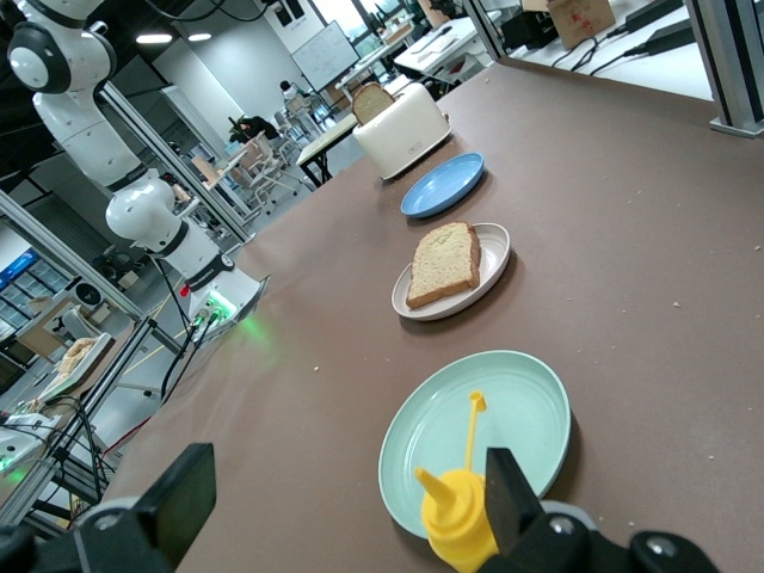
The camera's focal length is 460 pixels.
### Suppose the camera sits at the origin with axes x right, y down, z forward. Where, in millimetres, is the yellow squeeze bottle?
(34, 114, 226)

